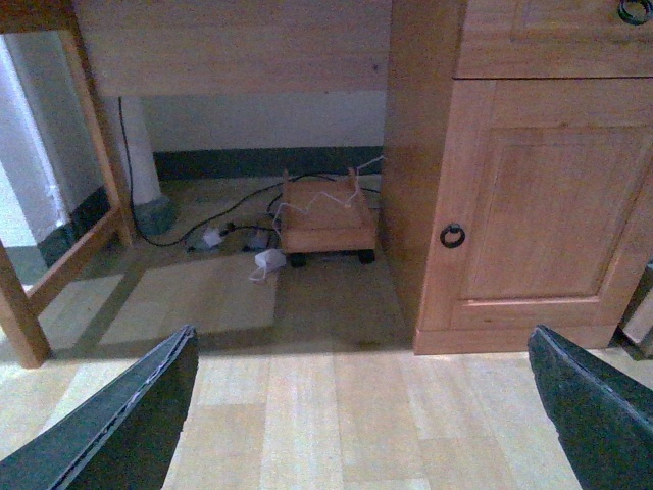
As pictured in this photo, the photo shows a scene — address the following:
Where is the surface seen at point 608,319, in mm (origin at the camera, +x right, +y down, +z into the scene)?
(552, 135, 789)

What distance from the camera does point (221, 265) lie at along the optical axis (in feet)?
3.690

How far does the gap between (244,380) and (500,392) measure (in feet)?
1.572

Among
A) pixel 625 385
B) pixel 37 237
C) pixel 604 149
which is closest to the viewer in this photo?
pixel 625 385

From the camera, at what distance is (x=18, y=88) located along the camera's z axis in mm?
881

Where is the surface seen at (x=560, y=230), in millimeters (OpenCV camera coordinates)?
(404, -34, 697)

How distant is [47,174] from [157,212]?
327mm

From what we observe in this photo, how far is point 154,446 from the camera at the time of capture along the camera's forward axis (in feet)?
0.262

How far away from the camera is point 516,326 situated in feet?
2.602

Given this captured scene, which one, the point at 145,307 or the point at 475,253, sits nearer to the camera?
the point at 475,253

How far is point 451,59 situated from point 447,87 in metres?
0.038

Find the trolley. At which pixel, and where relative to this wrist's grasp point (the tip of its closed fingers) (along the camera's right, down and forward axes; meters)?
[327, 218], offset (-0.007, -0.114, 1.103)

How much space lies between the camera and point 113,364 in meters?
0.805

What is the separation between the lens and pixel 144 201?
1242 millimetres

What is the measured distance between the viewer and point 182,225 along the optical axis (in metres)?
1.350

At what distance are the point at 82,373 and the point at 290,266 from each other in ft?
1.762

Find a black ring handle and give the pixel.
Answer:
(451, 235)

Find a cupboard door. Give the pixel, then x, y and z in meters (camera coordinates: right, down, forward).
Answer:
[541,204], at (0.357, -0.076, 0.673)

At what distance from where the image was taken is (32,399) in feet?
2.388

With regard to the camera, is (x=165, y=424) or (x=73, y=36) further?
(x=73, y=36)
